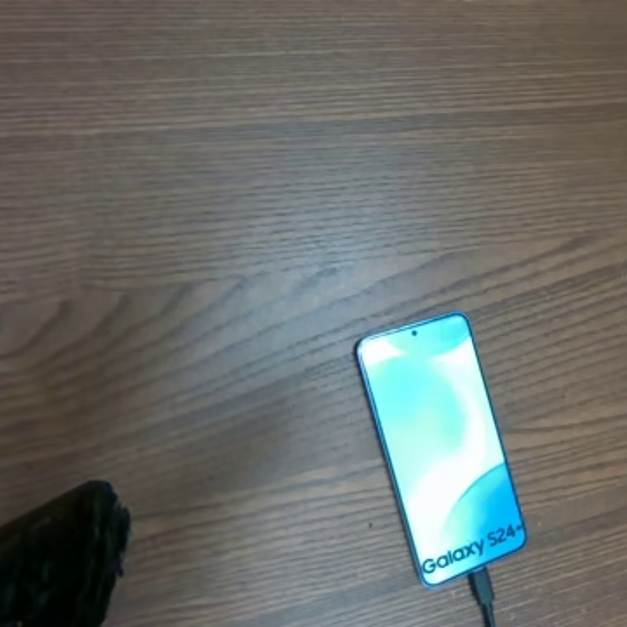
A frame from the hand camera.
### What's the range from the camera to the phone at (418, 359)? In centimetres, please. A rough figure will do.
About 35 centimetres from the camera.

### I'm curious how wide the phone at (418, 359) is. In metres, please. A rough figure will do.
Around 0.07 metres, I'd say.

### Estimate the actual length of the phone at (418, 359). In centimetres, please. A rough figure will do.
About 16 centimetres, I think.

